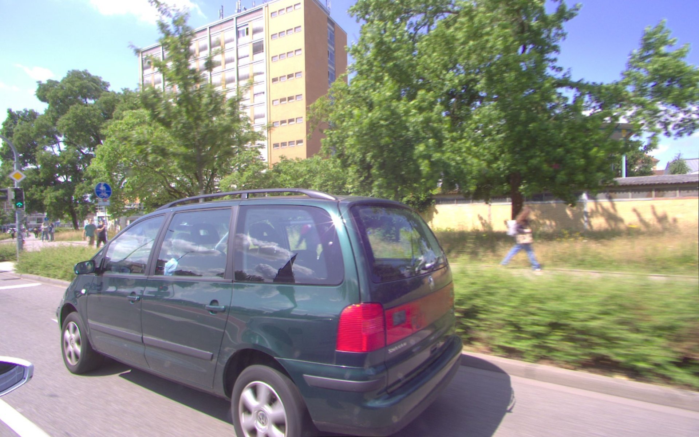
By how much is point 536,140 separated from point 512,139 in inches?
31.5

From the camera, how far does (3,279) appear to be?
10.7m

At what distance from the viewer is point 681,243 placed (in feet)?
32.7

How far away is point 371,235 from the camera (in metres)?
1.99

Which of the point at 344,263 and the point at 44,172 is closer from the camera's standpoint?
the point at 344,263

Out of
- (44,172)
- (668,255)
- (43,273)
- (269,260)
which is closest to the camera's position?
(269,260)

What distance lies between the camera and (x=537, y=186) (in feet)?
40.3

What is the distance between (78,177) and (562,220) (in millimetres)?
50639

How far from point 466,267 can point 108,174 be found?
1949 centimetres

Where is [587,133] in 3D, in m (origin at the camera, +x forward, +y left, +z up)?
(11.93, -7.94, 2.94)

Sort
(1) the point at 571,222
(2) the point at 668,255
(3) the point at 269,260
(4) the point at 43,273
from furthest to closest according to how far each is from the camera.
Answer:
1. (1) the point at 571,222
2. (4) the point at 43,273
3. (2) the point at 668,255
4. (3) the point at 269,260

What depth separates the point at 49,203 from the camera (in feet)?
139

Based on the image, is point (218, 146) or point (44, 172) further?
point (44, 172)

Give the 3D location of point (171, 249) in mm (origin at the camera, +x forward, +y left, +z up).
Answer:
(2826, 1414, -184)

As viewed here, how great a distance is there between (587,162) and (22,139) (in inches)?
2180

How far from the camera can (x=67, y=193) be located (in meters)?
42.5

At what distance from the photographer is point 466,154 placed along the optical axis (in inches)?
488

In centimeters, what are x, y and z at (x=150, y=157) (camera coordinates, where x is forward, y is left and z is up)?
(759, 424, 139)

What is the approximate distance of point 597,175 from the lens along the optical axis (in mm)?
11703

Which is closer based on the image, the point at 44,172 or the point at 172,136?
the point at 172,136

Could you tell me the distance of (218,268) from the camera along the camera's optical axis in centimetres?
313

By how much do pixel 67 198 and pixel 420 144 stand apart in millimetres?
47137

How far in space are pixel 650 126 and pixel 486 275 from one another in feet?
35.1
